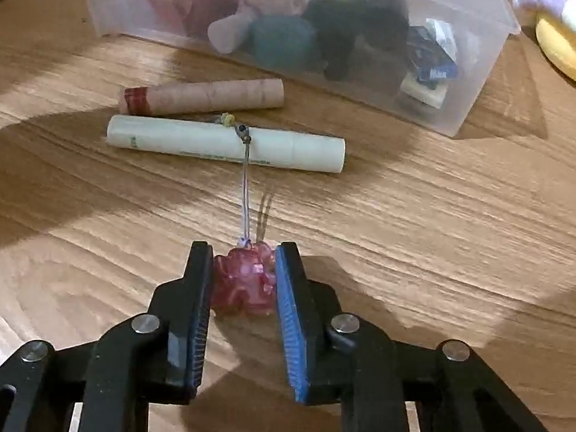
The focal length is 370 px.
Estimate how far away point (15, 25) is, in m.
0.279
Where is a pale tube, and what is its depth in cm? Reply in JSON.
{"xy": [291, 150], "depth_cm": 15.1}
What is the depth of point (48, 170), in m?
0.161
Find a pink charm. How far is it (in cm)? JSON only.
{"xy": [245, 275], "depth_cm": 11.8}
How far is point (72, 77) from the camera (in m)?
0.213
